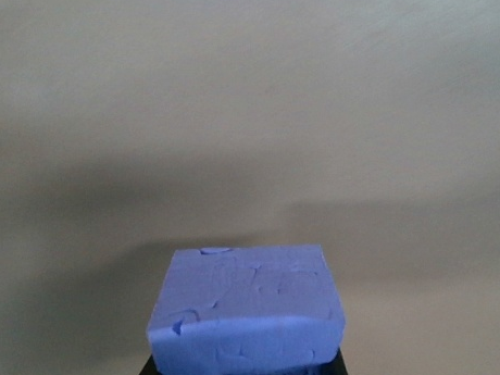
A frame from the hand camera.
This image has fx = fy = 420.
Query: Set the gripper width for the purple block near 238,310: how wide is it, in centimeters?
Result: about 6.2 centimeters
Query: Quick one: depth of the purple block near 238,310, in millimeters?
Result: about 132 millimeters
